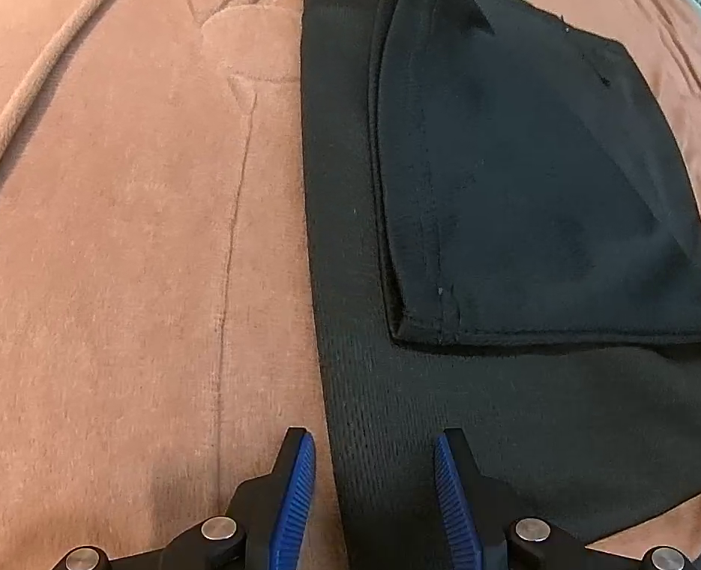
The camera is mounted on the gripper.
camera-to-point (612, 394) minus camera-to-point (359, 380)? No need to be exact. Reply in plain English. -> Subtracting the depth of point (359, 380) from that of point (612, 394) gives 3 cm.
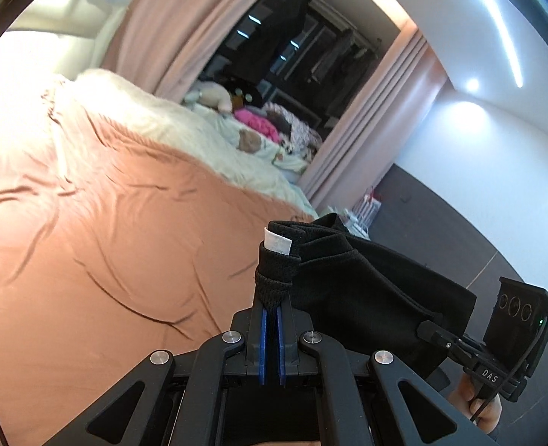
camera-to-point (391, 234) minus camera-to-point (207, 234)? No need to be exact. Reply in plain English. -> Subtracting the depth of point (207, 234) from that of point (391, 234) gives 108 cm.
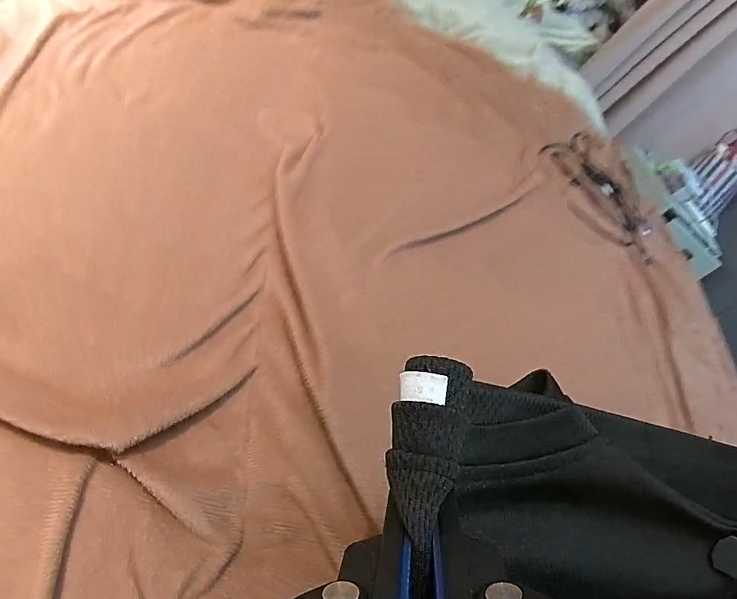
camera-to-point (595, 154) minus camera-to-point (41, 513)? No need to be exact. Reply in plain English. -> Subtracting the depth of point (41, 513) from that of point (595, 154) gives 61 cm.
